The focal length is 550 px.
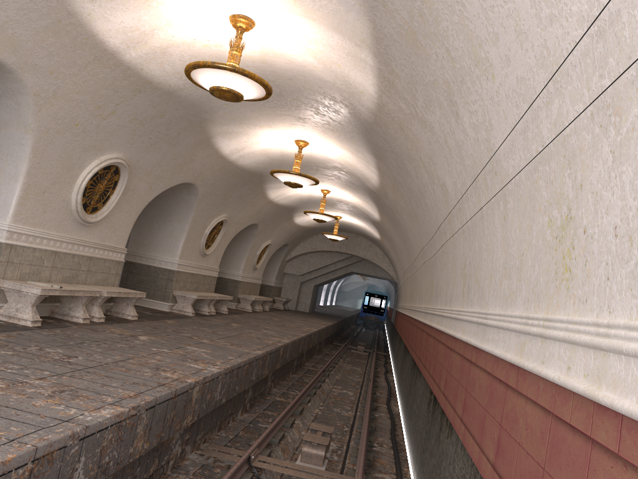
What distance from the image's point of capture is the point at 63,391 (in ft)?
14.1

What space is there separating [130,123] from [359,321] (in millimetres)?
48112

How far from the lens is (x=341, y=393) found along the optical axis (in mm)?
13238

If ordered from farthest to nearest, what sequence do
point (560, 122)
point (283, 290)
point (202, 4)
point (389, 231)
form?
point (283, 290), point (389, 231), point (202, 4), point (560, 122)

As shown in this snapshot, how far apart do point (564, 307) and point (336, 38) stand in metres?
4.39

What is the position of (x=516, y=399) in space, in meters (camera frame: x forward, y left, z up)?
(2.72, -0.97, -0.79)

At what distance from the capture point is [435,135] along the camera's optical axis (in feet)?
17.3

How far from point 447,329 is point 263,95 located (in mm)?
3335

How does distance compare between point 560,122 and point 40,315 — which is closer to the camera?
point 560,122

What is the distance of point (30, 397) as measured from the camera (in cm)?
396

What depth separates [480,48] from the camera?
10.5ft

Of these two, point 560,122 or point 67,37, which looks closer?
point 560,122

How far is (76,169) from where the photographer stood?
804cm

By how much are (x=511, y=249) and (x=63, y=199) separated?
688cm

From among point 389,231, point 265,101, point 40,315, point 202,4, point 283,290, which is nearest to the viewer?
point 202,4

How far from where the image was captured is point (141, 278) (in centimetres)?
1307

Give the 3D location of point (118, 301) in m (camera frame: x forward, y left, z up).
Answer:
(9.99, 3.62, -1.12)

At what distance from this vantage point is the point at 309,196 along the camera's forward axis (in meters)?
17.0

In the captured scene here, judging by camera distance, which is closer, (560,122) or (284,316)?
(560,122)

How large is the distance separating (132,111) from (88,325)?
3205 millimetres

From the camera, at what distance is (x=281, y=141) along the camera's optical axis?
36.9 ft

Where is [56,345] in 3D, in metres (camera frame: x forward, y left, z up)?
(6.09, 2.89, -1.17)

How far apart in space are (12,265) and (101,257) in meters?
2.21
